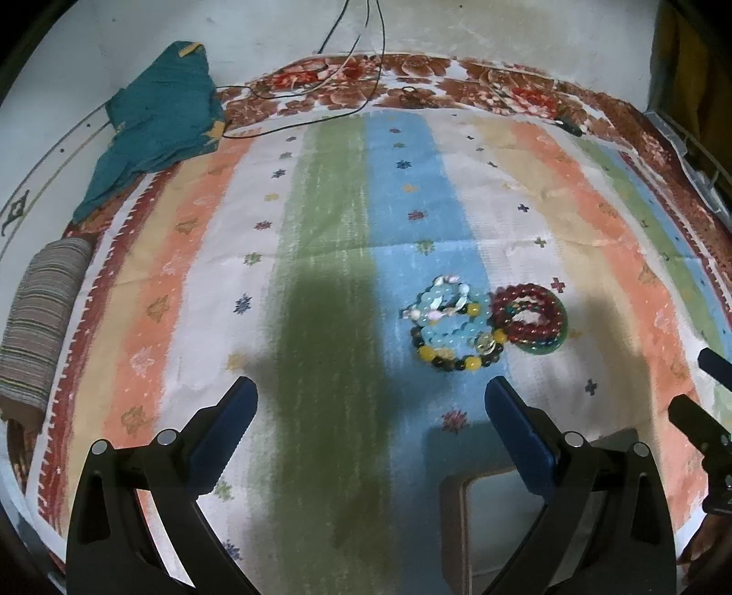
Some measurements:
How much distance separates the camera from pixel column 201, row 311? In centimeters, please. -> That's 25.8 centimeters.
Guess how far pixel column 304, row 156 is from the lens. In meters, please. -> Estimated at 0.405 meters.
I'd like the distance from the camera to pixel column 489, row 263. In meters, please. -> Maybe 0.274 meters.
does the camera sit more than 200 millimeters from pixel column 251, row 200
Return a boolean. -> true
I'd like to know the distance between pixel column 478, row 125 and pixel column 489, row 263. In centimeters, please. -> approx 38.4 centimeters
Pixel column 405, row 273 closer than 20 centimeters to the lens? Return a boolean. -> false
